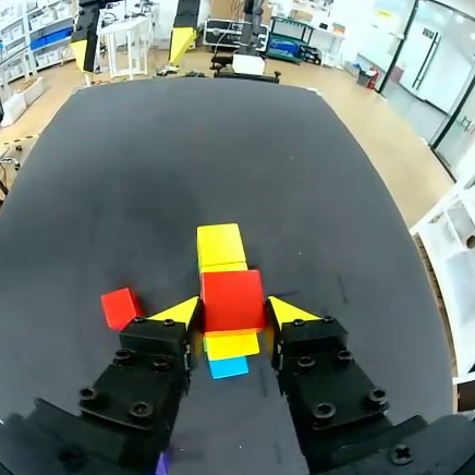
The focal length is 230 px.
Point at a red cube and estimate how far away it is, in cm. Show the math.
Location: (231, 294)
Endpoints: (203, 302), (264, 299)
Size in the image = sqrt((264 - 203)^2 + (302 - 299)^2) = 61 px
Actual size ≈ 2.9 cm
Depth = focal length * actual size / size in the image = 230 * 2.9 / 61 = 10.9 cm
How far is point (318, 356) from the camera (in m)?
0.065
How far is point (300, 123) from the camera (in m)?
0.439
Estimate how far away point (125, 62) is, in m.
2.297
